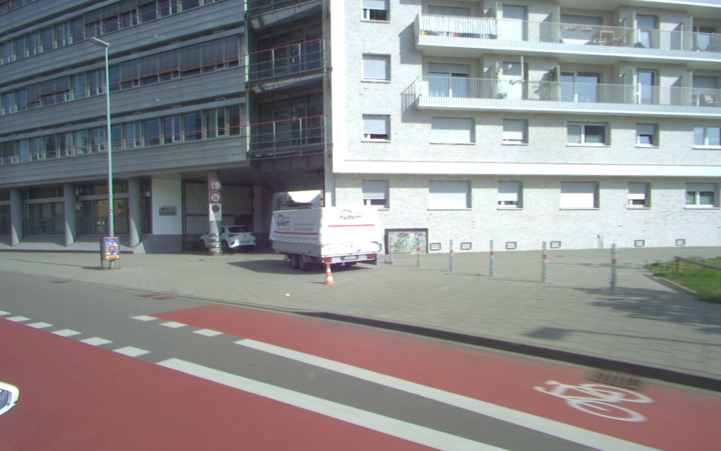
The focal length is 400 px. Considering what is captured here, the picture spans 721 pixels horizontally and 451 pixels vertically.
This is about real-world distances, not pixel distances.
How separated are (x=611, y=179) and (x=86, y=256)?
2825 cm

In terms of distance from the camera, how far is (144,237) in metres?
23.8

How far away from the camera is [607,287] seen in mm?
8585

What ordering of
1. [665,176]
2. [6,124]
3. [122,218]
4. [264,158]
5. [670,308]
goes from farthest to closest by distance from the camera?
[6,124] → [122,218] → [665,176] → [264,158] → [670,308]

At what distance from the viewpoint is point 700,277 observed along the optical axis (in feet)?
33.9

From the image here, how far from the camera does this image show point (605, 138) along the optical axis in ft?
69.1

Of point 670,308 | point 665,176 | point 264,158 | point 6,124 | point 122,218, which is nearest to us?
point 670,308

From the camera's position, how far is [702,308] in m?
6.42

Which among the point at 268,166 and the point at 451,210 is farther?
the point at 268,166

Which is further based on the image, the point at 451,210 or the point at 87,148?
the point at 87,148

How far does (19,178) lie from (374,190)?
2518 cm

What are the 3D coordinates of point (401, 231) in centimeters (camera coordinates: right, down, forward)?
(208, 27, 2002)

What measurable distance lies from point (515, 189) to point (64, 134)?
27.7 metres

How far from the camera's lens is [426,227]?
65.4 ft

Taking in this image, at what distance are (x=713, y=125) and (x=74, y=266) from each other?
105 ft

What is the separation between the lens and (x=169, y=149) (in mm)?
21623

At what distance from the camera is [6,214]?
99.8 ft

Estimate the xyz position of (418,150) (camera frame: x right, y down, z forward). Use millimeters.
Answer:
(2849, -3518, 19355)

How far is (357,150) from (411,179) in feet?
10.0

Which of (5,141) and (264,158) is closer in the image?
(264,158)

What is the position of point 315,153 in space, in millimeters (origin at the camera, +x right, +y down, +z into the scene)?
(-2242, -3454, 20062)

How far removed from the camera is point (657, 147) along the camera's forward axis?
20.8 metres

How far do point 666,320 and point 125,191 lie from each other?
88.4 feet
